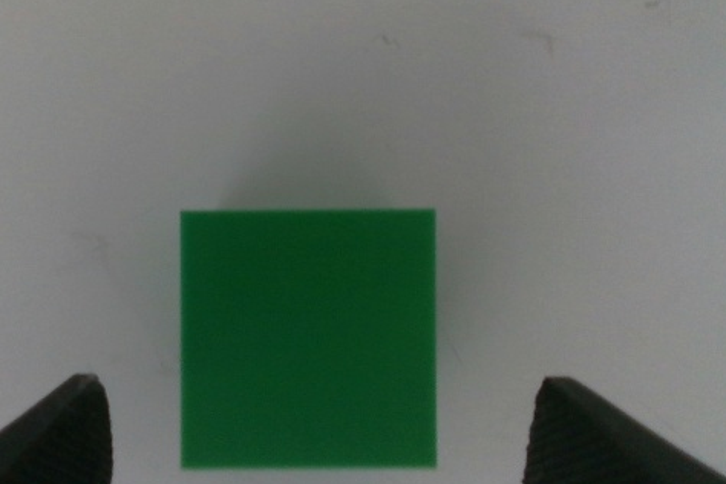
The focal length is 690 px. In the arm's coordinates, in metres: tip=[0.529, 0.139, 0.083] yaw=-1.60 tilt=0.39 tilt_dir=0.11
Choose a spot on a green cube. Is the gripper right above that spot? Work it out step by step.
Green cube: pixel (307, 282)
Going straight down, the gripper lands at: (321, 403)
Error right in the image ~ -0.003 m
Error up in the image ~ 0.024 m
Image right, in the arm's axes = (cos(yaw), sin(yaw)) = (cos(-1.60), sin(-1.60)) = (-0.029, -1.000)
Image up, in the arm's axes = (-sin(yaw), cos(yaw)) = (1.000, -0.029)
Move = error right * image right + error up * image up = -0.003 * (-0.029, -1.000) + 0.024 * (1.000, -0.029) = (0.024, 0.002) m
Goal = tip + move = (0.529, 0.139) + (0.024, 0.002) = (0.553, 0.141) m
Distance to move = sqrt(0.024**2 + 0.002**2) = 0.024 m
Lined up (within 0.02 m)? 0.024 >= 0.02, so no
